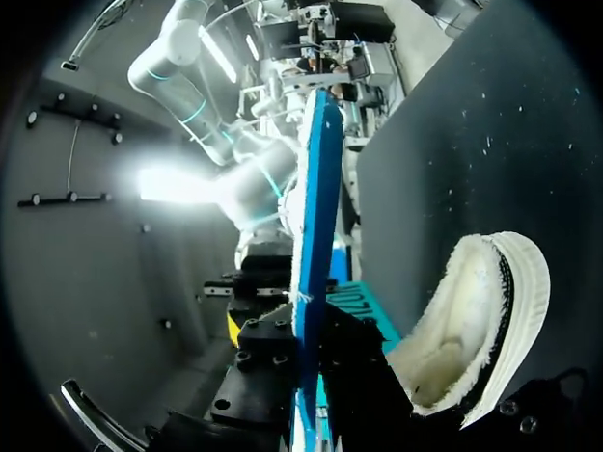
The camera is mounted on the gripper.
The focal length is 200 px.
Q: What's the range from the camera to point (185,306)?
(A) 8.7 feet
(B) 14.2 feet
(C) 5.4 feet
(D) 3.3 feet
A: A
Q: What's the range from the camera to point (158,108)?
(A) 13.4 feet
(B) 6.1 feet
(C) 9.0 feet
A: B
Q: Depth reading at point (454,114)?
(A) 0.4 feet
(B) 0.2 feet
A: A
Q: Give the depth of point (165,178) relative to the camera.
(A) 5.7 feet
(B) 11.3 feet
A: A
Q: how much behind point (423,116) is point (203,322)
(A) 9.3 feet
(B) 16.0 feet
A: A
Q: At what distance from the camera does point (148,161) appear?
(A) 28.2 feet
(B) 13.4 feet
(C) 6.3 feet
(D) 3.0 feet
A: C
